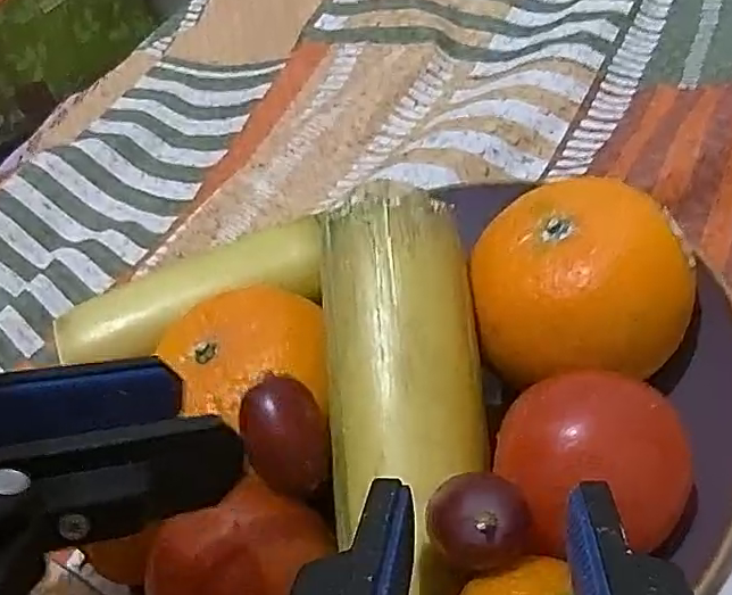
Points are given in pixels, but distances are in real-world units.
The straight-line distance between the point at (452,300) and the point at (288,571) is 7.3 cm.
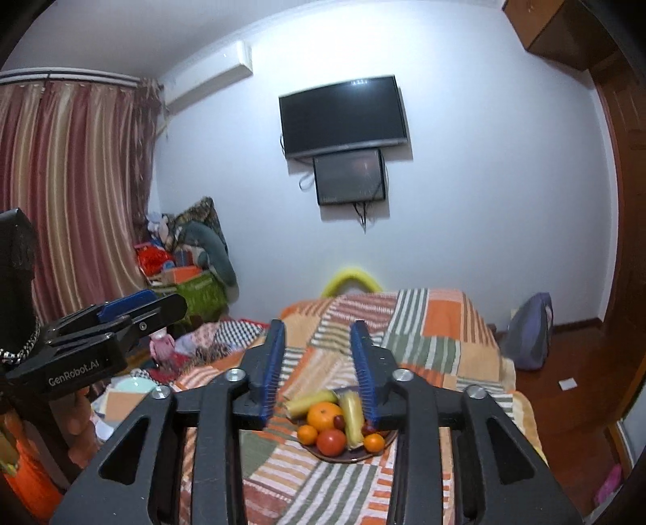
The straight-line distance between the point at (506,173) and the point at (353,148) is 92.5 cm.
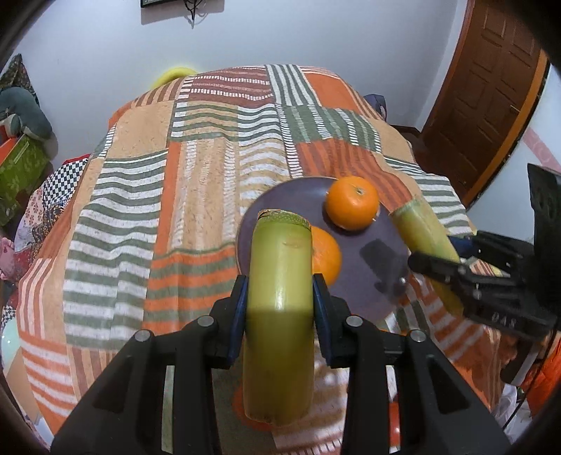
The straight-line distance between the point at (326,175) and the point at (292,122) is 14.1 cm.
